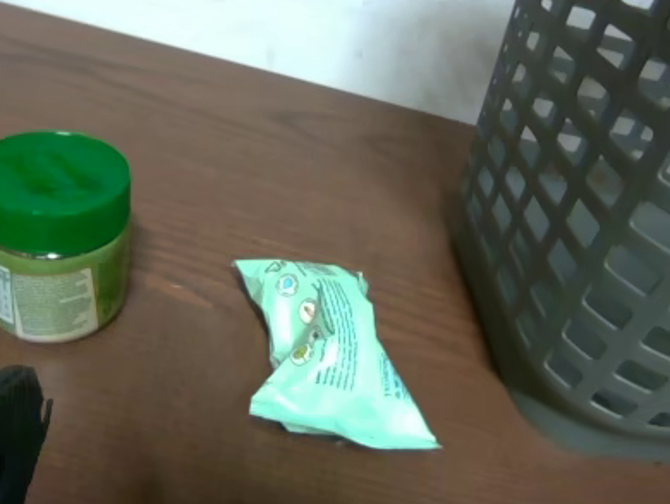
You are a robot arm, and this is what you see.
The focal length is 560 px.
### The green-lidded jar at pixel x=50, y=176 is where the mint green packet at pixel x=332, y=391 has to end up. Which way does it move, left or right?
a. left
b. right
a. left

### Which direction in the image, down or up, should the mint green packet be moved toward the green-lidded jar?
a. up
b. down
a. up

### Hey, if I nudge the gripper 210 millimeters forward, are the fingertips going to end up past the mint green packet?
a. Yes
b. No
a. Yes

